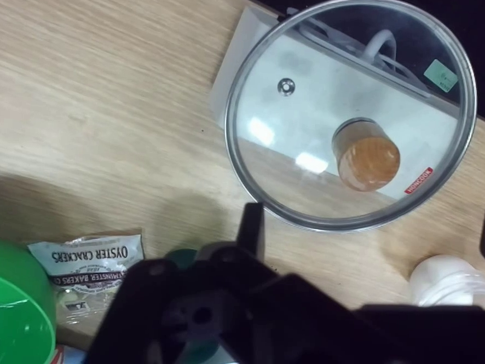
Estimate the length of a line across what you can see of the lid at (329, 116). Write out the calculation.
Actual size ~ 16.2 cm
Edges: (225, 134), (476, 93)
Apparent size = sqrt((476 - 225)**2 + (134 - 93)**2) = 254 px
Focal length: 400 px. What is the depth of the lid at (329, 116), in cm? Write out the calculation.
Distance from the camera = focal length * actual size / apparent size = 400 * 16.2 / 254 = 25.5 cm
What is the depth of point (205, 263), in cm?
11.5
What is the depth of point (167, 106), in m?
0.328
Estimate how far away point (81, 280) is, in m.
0.383
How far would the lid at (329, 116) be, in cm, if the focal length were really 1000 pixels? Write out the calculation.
Distance from the camera = focal length * actual size / apparent size = 1000 * 16.2 / 254 = 63.8 cm
